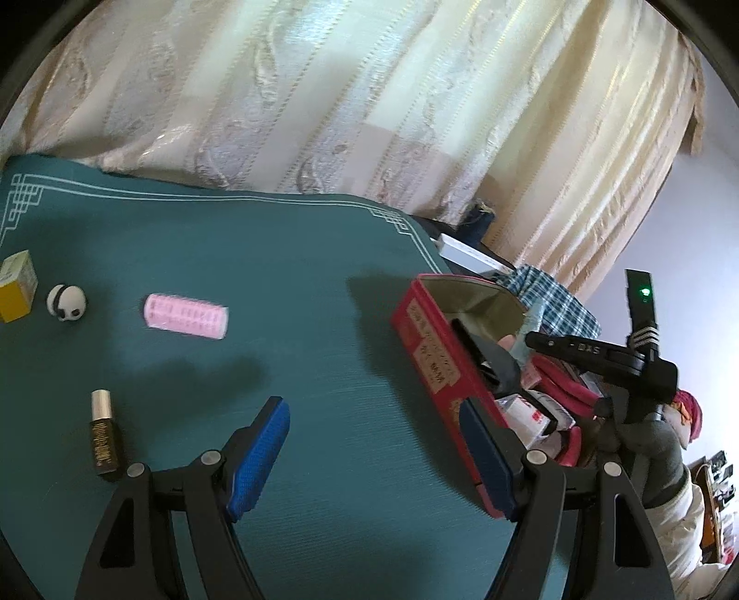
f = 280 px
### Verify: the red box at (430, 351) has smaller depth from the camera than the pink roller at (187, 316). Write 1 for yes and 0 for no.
0

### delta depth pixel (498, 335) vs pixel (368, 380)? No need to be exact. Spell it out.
One hundred thirty-two millimetres.

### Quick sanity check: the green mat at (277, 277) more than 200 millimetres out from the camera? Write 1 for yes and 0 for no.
1

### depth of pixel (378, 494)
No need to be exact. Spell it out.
One hundred seventy-two millimetres.

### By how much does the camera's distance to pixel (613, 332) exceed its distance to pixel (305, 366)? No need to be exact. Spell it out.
One thousand five hundred sixty-one millimetres.

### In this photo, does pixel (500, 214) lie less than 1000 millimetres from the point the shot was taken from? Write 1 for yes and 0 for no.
1

